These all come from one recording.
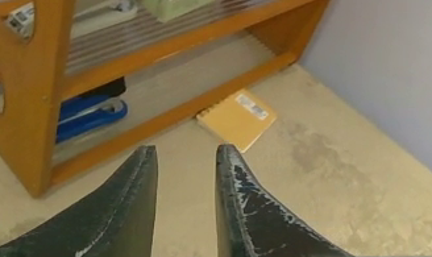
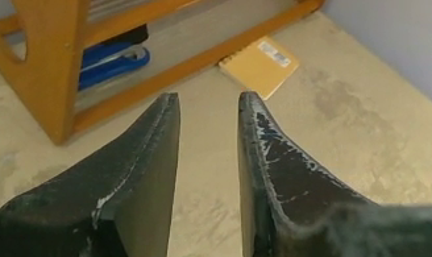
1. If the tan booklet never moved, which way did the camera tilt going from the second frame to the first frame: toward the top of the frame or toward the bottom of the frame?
Toward the top of the frame
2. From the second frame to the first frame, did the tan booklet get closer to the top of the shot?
No
